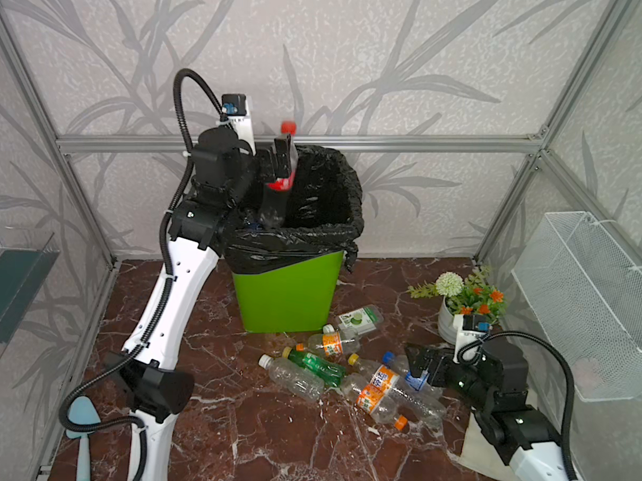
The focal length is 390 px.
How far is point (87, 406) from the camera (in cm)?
90.3
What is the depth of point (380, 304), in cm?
112.8
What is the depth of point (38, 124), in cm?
90.5
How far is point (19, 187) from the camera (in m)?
0.869
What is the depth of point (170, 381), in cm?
52.8
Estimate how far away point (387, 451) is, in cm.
85.8
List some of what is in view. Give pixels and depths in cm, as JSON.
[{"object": "long clear bottle white cap", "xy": [285, 372], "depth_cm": 91.9}, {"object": "green sprite bottle yellow cap", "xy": [331, 373], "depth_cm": 91.5}, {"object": "beige cloth glove", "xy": [476, 448], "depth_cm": 85.3}, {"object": "white pot artificial flowers", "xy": [473, 296], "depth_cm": 95.7}, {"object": "green plastic trash bin", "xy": [298, 303], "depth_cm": 99.7}, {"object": "clear bottle blue cap", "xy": [402, 385], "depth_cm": 91.8}]
